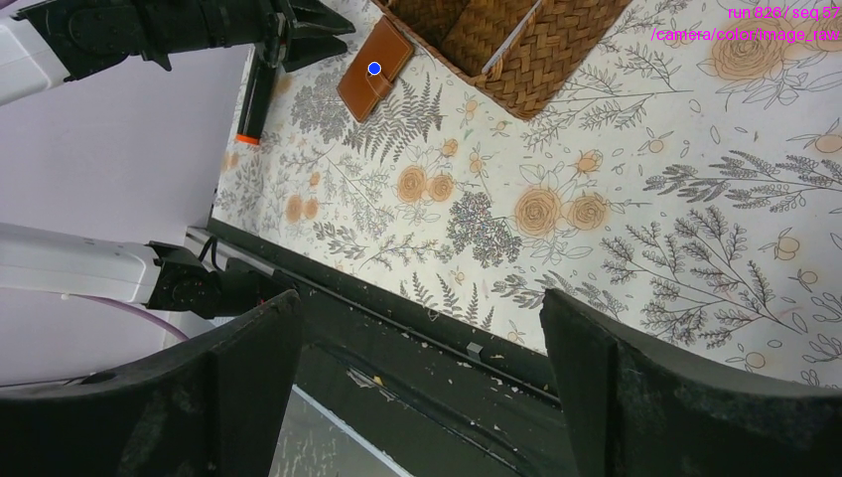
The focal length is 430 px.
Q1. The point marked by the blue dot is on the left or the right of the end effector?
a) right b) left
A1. b) left

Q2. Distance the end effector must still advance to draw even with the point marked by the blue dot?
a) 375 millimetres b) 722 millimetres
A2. a) 375 millimetres

